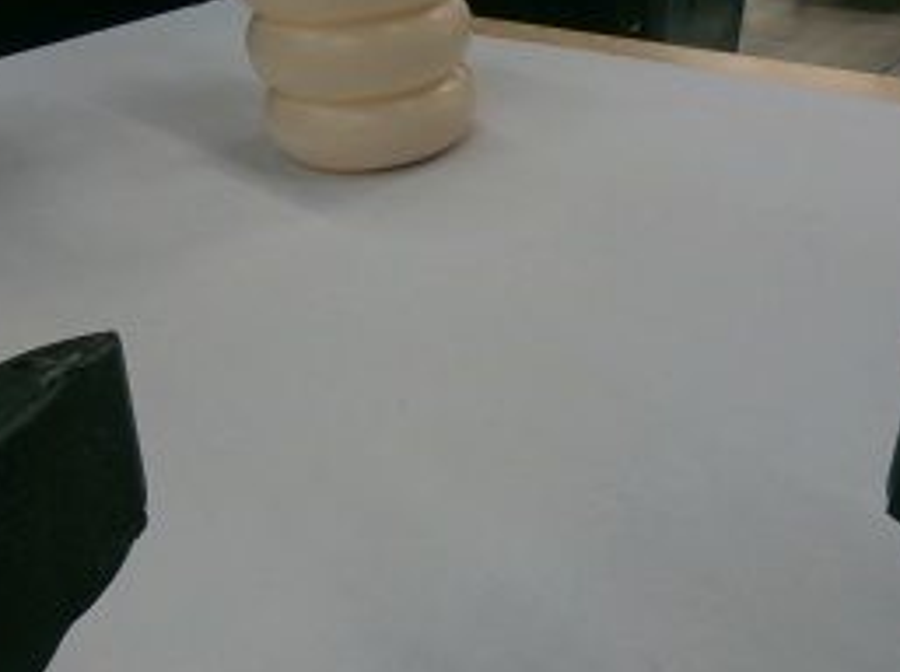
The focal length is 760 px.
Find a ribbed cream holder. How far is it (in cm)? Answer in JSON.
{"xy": [362, 22], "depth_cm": 31.0}
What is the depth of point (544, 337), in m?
0.239
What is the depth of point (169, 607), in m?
0.170
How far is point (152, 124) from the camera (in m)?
0.427
